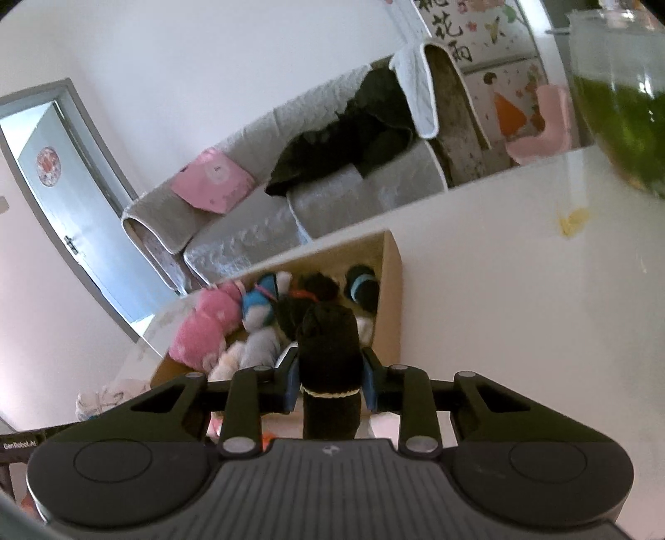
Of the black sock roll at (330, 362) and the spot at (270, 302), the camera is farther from the spot at (270, 302).
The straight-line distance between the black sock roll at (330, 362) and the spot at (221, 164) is 168.5cm.
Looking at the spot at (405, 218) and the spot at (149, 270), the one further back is the spot at (149, 270).
